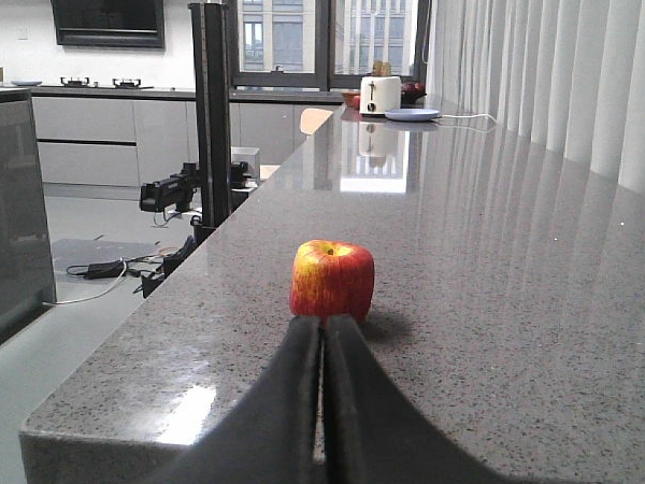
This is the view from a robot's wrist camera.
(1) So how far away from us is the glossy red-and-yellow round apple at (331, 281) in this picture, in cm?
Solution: 39.0 cm.
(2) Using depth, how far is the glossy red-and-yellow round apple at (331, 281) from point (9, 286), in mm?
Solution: 2172 mm.
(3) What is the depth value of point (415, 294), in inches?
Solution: 19.5 in.
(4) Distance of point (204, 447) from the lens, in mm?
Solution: 72 mm.
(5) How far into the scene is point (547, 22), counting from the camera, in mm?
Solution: 1456 mm.
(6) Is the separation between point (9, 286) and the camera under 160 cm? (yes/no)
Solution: No.
